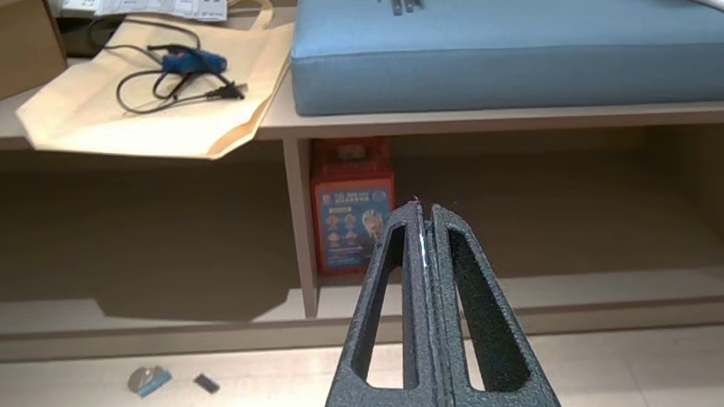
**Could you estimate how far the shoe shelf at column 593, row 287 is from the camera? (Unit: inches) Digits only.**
36.4

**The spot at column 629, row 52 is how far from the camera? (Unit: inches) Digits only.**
26.6

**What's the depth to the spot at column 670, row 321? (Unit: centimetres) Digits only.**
92.4

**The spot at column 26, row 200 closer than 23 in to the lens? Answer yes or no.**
No

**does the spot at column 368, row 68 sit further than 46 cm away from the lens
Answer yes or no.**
Yes

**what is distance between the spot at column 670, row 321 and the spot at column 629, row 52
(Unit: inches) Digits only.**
19.9

